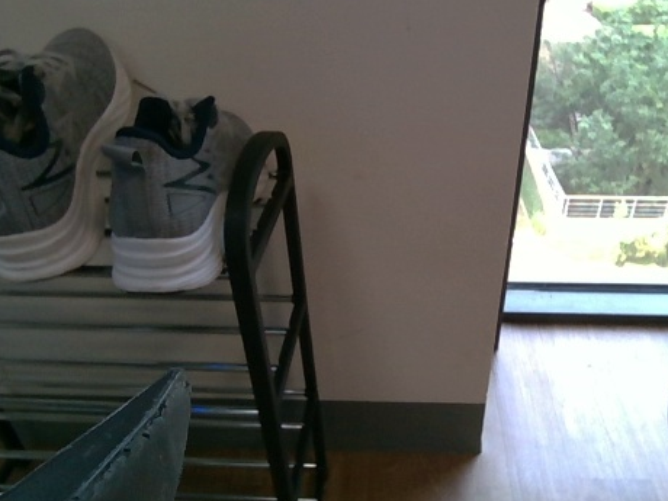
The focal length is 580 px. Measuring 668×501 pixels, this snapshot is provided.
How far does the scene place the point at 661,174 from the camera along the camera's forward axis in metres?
1.03

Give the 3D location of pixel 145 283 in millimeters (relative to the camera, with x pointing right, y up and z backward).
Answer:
(-132, -24, -421)

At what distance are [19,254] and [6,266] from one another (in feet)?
0.05

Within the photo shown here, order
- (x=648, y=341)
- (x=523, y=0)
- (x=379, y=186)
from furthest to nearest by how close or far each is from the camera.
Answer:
(x=648, y=341)
(x=379, y=186)
(x=523, y=0)

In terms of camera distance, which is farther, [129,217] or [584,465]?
[584,465]

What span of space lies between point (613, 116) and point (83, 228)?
887 mm

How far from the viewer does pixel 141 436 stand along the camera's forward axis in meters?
0.08

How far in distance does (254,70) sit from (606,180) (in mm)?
762

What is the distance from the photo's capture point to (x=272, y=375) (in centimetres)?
53.4

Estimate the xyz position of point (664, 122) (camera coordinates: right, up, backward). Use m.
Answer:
(0.582, 0.226, -0.973)

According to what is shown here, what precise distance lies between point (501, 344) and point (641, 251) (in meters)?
0.35

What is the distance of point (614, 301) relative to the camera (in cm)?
117.0

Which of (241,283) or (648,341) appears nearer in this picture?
(241,283)

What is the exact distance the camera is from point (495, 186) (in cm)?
62.6

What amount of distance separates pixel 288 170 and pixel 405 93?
0.459 feet

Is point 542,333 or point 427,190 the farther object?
point 542,333

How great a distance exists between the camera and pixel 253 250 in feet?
1.55

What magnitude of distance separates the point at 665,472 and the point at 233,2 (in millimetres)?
893

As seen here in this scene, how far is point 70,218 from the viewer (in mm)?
439

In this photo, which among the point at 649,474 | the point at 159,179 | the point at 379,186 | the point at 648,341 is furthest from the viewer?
the point at 648,341

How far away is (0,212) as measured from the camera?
0.43m

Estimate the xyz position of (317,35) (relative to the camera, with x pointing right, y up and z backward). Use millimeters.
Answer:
(-15, 202, -550)

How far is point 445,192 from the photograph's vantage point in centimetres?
63.4
